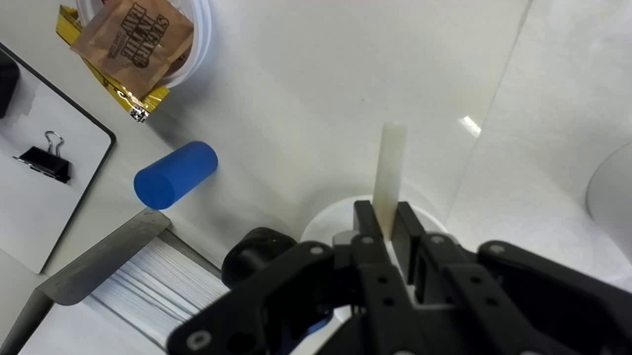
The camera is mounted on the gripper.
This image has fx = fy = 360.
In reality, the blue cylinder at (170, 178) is 29mm wide.
